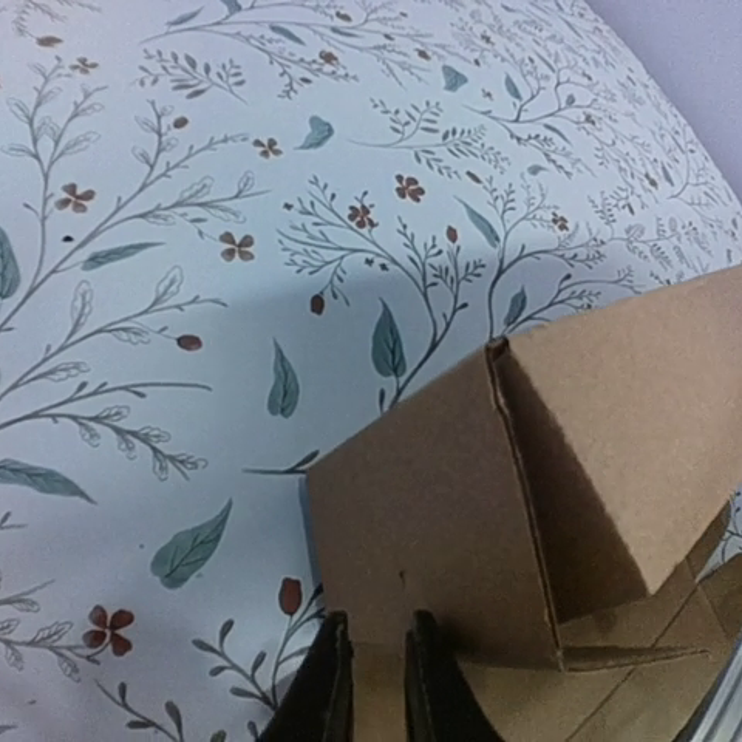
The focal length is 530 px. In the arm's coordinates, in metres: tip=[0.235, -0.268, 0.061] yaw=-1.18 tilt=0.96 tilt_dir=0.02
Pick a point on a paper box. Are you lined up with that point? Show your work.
Paper box: pixel (543, 486)
Spot straight below the gripper: (380, 636)
Gap right in the picture ≈ 0.011 m
Gap up in the picture ≈ 0.025 m
Picture right, in the arm's axes = (cos(yaw), sin(yaw)) = (cos(-1.18), sin(-1.18)) = (0.381, -0.925)
Picture up, in the arm's axes = (-sin(yaw), cos(yaw)) = (0.925, 0.381)
Move = gap right × picture right + gap up × picture up = 0.011 × (0.381, -0.925) + 0.025 × (0.925, 0.381) = (0.027, -0.001) m
Goal = tip + move = (0.235, -0.268) + (0.027, -0.001) = (0.262, -0.269) m
Length of the move = √(0.027² + (-0.001)²) = 0.027 m
Lined up (within 0.02 m)? 0.027 ≥ 0.02, so no
